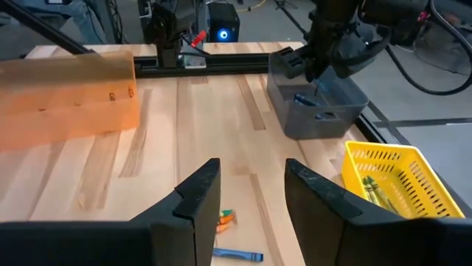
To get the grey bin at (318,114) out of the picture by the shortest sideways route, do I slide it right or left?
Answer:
right
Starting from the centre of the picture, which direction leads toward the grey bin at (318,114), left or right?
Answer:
right
